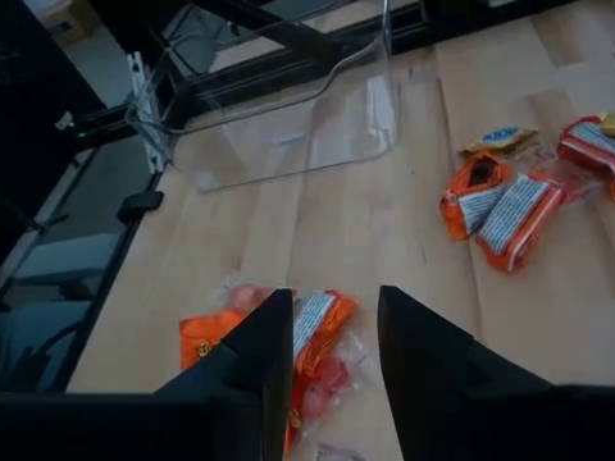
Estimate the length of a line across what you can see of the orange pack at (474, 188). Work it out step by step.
Physical span ≈ 6.3 cm
Opposite edges: (447, 229), (495, 158)
Span in pixels = √((495 - 447)² + (229 - 158)²) = 86 px
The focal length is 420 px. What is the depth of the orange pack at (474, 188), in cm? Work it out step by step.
Distance from the camera = focal length · physical span / span in pixels = 420 · 6.3 / 86 = 30.8 cm
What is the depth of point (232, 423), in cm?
4.7
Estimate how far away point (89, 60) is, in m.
3.398
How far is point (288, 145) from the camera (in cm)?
38.8
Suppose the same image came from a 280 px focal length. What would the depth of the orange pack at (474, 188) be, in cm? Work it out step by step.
Distance from the camera = focal length · physical span / span in pixels = 280 · 6.3 / 86 = 20.5 cm
